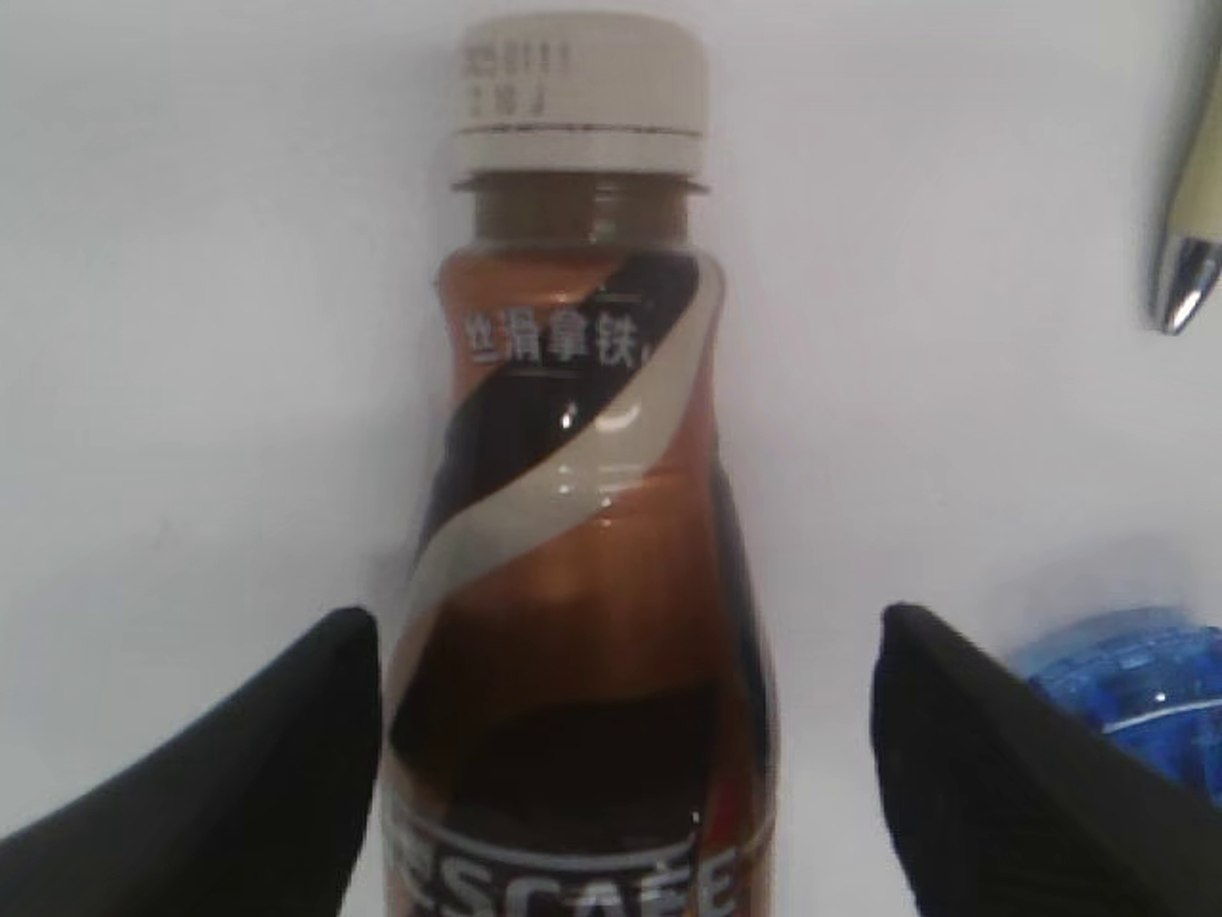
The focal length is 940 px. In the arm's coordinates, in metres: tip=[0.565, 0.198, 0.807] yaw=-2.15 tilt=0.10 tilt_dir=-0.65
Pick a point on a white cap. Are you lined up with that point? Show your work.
White cap: pixel (566, 90)
Going straight down, the gripper lands at: (629, 674)
Gap right in the image ≈ -0.008 m
Gap up in the image ≈ 0.071 m
Image right, in the arm's axes = (cos(yaw), sin(yaw)) = (cos(-2.15), sin(-2.15)) = (-0.547, -0.837)
Image up, in the arm's axes = (-sin(yaw), cos(yaw)) = (0.837, -0.547)
Move = gap right * image right + gap up * image up = -0.008 * (-0.547, -0.837) + 0.071 * (0.837, -0.547) = (0.064, -0.032) m
Goal = tip + move = (0.565, 0.198) + (0.064, -0.032) = (0.629, 0.166) m
Distance to move = sqrt(0.064^2 + (-0.032)^2) = 0.072 m
Lined up (within 0.02 m)? 0.072 >= 0.02, so no
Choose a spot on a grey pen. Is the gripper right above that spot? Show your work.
Grey pen: pixel (1190, 266)
Going straight down, the gripper lands at: (629, 674)
Gap right in the image ≈ 0.088 m
Gap up in the image ≈ 0.049 m
Image right, in the arm's axes = (cos(yaw), sin(yaw)) = (cos(-2.15), sin(-2.15)) = (-0.547, -0.837)
Image up, in the arm's axes = (-sin(yaw), cos(yaw)) = (0.837, -0.547)
Move = gap right * image right + gap up * image up = 0.088 * (-0.547, -0.837) + 0.049 * (0.837, -0.547) = (-0.007, -0.100) m
Goal = tip + move = (0.565, 0.198) + (-0.007, -0.100) = (0.558, 0.098) m
Distance to move = sqrt((-0.007)^2 + (-0.100)^2) = 0.100 m
Lined up (within 0.02 m)? 0.100 >= 0.02, so no
